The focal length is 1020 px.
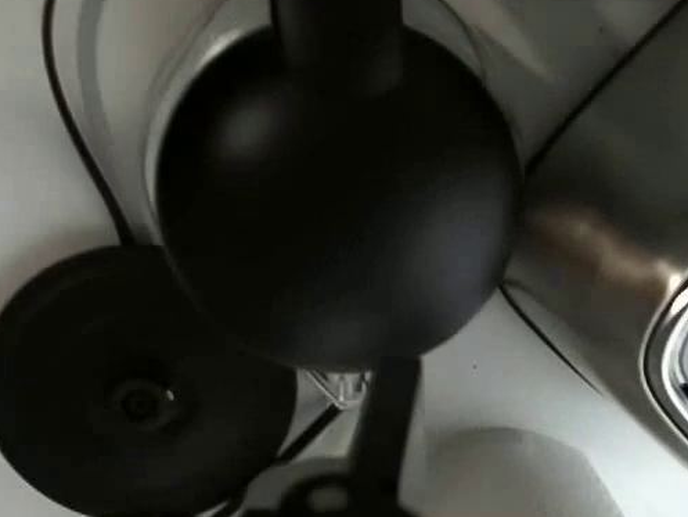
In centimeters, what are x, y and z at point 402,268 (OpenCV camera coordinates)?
(1.9, 0.3, 32.2)

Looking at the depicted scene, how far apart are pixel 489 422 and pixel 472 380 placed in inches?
1.07

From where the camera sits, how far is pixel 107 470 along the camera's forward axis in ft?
1.713

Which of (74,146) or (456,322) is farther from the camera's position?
(74,146)

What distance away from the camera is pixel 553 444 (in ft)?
1.791

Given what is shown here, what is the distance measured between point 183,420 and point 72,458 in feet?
0.181

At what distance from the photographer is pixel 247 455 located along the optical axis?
529mm

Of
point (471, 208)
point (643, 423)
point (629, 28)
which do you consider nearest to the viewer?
point (471, 208)

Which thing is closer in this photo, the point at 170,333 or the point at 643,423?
the point at 643,423

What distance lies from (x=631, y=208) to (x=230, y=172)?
168mm

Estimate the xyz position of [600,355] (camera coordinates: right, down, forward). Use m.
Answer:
(0.098, 0.037, 0.378)

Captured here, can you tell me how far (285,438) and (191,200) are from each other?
0.812ft

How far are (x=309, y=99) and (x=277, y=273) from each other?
0.055 meters

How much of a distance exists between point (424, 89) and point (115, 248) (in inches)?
9.47

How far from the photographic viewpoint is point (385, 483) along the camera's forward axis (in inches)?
4.97

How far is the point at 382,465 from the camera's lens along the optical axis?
0.418 ft

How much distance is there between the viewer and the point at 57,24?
484 millimetres

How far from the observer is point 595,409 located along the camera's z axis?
554 millimetres

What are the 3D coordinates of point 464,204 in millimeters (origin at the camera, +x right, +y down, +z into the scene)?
(39, -17, 321)

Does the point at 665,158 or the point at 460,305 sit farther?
the point at 665,158

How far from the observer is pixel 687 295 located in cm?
34.3

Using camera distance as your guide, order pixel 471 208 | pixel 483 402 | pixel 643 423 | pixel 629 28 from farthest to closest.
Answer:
pixel 483 402 > pixel 629 28 > pixel 643 423 > pixel 471 208

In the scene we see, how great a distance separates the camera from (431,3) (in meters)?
0.466
